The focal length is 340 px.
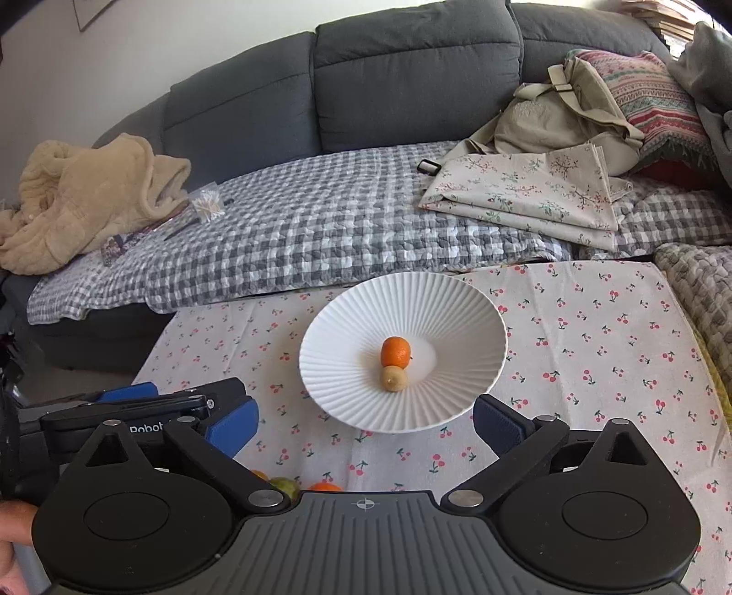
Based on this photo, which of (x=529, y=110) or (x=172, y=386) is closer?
(x=172, y=386)

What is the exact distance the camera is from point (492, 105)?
68.5 centimetres

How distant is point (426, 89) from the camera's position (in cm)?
71.8

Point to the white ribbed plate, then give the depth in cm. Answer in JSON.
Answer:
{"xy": [457, 293], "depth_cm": 38.4}

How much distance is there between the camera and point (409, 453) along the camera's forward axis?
0.296 meters

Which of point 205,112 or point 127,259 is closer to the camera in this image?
point 127,259

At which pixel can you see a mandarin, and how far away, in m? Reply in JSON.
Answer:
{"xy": [396, 352], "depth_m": 0.342}

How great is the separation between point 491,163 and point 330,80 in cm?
56.2

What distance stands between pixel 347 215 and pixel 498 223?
23.7cm

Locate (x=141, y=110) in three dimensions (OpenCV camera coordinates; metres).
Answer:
(-0.930, -0.850, 0.981)

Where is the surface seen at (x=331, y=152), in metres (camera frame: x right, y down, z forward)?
(-0.102, -0.467, 0.886)

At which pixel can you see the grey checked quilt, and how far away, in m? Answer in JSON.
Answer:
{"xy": [320, 238], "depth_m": 0.514}

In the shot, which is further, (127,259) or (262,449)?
(127,259)

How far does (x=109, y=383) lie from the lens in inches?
38.38

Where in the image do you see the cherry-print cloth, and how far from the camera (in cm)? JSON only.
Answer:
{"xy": [594, 347], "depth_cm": 31.8}

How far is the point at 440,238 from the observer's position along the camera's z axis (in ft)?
1.525

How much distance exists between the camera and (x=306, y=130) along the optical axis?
878mm

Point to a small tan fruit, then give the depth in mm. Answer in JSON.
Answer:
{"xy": [393, 379], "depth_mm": 326}

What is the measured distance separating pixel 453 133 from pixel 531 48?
1.200 feet

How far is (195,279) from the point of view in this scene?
56.2 centimetres

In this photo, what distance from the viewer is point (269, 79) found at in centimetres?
81.6

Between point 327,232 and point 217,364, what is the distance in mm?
257
